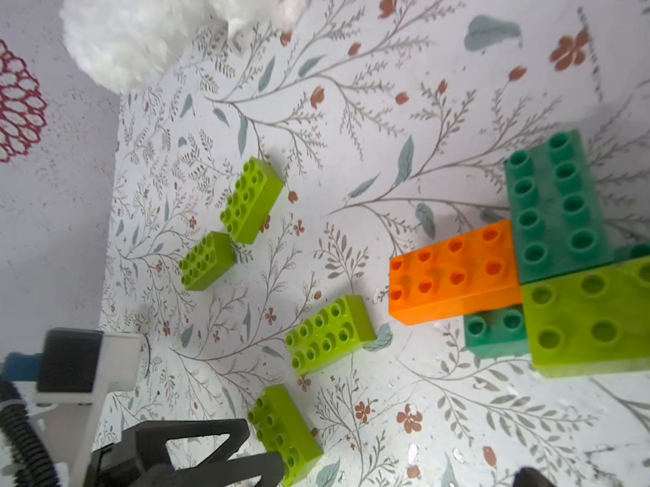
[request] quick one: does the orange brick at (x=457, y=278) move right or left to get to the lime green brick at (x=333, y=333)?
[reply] left
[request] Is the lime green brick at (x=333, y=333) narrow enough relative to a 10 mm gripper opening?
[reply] no
